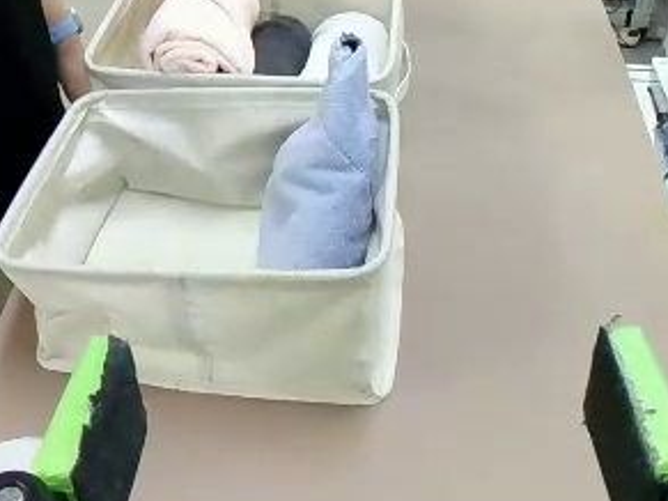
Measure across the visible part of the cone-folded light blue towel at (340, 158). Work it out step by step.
Real span ≈ 7.5 cm
Opposite edges: (281, 149), (376, 164)
Apparent span = sqrt((376 - 281)^2 + (164 - 149)^2) = 96 px
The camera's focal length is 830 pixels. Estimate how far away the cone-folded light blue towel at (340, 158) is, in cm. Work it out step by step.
Distance from the camera = focal length * real span / apparent span = 830 * 7.5 / 96 = 64.8 cm
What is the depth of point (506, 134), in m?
0.85
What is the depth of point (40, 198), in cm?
64.2
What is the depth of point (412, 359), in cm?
62.8
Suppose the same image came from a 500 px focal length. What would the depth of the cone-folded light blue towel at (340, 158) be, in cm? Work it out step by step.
Distance from the camera = focal length * real span / apparent span = 500 * 7.5 / 96 = 39.1 cm
